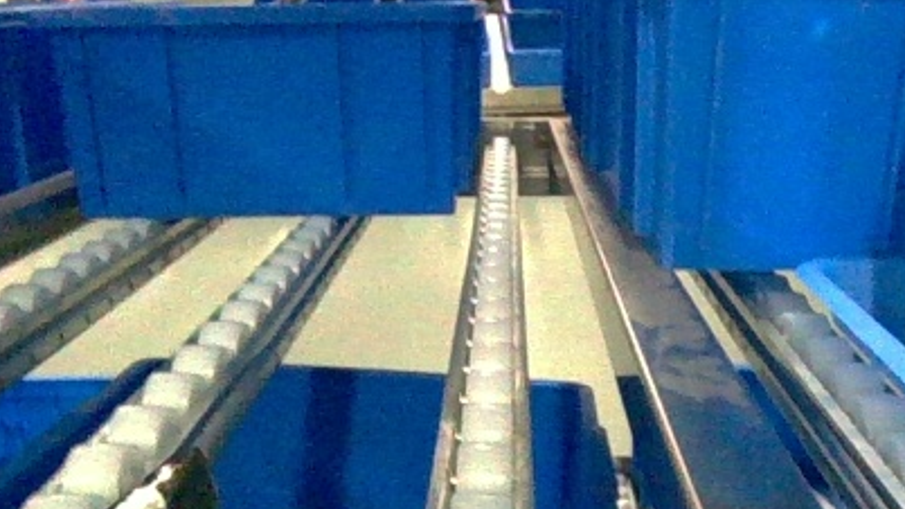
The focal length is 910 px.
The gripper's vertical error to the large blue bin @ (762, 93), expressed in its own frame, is 10 centimeters down.
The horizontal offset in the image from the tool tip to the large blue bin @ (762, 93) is 12 centimeters right.
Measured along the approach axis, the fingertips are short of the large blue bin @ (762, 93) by 38 centimeters.
